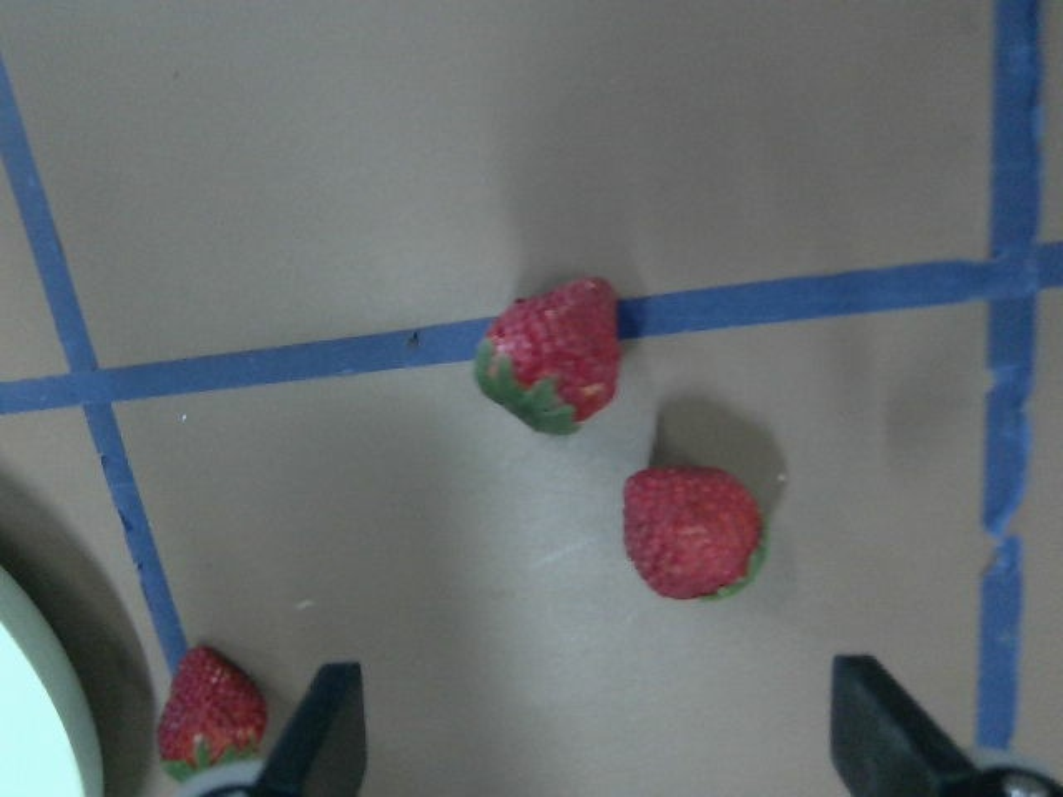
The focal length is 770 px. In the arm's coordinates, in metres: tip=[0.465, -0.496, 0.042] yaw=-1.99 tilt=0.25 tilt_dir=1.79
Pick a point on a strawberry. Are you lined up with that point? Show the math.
Strawberry: pixel (548, 356)
Spot straight below the gripper: (616, 574)
Offset right in the picture ≈ -0.011 m
Offset up in the picture ≈ 0.065 m
Picture right, in the arm's axes = (cos(yaw), sin(yaw)) = (cos(-1.99), sin(-1.99)) = (-0.407, -0.913)
Picture up, in the arm's axes = (-sin(yaw), cos(yaw)) = (0.913, -0.407)
Move = offset right · picture right + offset up · picture up = -0.011 · (-0.407, -0.913) + 0.065 · (0.913, -0.407) = (0.064, -0.016) m
Target = tip + move = (0.465, -0.496) + (0.064, -0.016) = (0.529, -0.512) m
Length of the move = √(0.064² + (-0.016)²) = 0.066 m
Lined up (within 0.02 m)? 0.066 ≥ 0.02, so no
